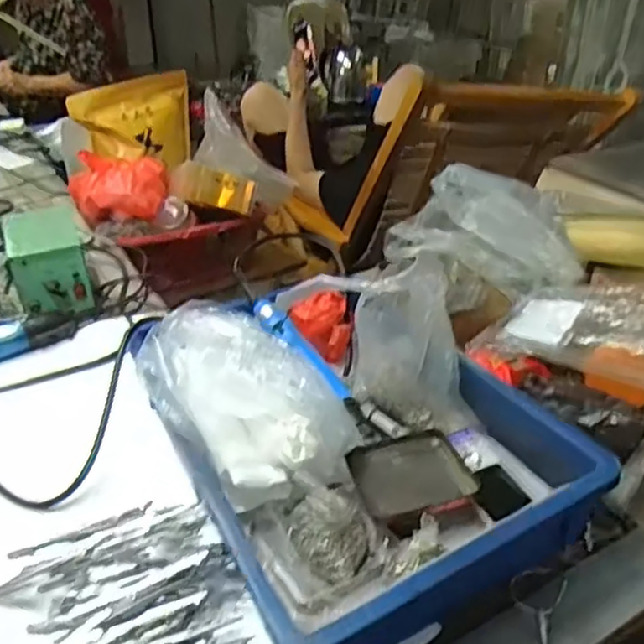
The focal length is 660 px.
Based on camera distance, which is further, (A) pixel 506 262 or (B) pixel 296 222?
(B) pixel 296 222

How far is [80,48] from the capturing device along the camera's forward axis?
2380 millimetres

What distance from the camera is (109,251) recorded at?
3.431ft

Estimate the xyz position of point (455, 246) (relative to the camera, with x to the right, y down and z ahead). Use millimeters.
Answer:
(195, -111, 970)

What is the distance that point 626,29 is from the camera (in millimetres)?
1527

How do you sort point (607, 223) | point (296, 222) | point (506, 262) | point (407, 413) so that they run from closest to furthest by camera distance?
point (407, 413) < point (607, 223) < point (506, 262) < point (296, 222)

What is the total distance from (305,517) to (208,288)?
861 mm

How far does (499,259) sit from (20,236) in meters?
0.663

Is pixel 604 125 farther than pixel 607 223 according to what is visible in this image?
Yes

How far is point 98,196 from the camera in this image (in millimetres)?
1104

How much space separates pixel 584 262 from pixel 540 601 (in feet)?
1.568

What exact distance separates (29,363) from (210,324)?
0.347 metres

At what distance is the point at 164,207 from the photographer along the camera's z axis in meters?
1.140

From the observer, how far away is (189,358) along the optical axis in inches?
23.25

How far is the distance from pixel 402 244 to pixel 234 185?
310 mm

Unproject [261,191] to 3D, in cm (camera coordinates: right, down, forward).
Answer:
(-11.0, -23.7, 120.5)

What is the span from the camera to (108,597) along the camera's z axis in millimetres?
499

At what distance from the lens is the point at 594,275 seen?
875 mm

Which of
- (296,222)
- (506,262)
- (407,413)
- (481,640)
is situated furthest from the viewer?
(296,222)

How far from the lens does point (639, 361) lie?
0.679 m

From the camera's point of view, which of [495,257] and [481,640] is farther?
[495,257]

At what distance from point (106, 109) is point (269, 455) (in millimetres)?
920

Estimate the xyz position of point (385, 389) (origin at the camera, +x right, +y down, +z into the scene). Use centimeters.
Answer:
(6.5, 6.9, 67.8)
